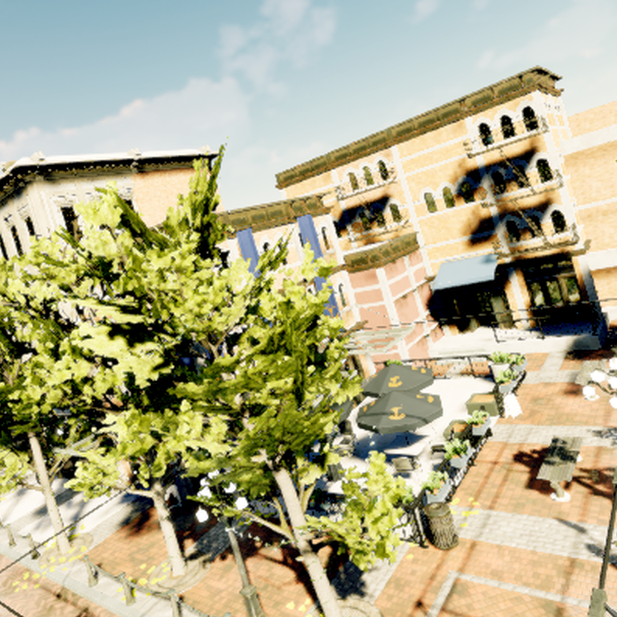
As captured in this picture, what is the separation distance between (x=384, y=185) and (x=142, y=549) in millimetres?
21368

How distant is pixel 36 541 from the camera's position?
59.2 feet

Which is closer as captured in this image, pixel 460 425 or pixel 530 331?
pixel 460 425

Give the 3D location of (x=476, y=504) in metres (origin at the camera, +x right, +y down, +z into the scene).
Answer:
(4.27, 5.07, 14.53)

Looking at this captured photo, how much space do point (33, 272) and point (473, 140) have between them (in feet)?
72.1

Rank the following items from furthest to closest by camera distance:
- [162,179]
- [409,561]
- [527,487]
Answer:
[162,179] → [527,487] → [409,561]

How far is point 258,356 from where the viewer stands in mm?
7679

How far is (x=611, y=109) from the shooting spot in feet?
94.5

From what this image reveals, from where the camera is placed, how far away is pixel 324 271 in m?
10.0

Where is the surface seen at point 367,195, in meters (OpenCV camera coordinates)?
(3.29, -6.79, 29.58)

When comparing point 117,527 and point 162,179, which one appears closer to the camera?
point 117,527

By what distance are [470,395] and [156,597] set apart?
1407 cm

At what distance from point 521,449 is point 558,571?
5360 millimetres

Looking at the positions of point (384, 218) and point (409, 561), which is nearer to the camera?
point (409, 561)

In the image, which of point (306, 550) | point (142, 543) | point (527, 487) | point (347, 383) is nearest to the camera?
point (347, 383)

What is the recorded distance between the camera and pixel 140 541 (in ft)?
54.2

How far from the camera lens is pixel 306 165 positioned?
3110cm

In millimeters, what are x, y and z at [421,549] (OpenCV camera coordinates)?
(2624, 5793, 13323)

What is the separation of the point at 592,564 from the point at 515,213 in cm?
1776

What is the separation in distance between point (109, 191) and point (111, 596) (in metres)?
12.0

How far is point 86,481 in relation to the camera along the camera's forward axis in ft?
40.9

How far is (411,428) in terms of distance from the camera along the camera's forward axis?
15.6 meters

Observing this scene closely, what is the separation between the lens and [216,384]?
833cm
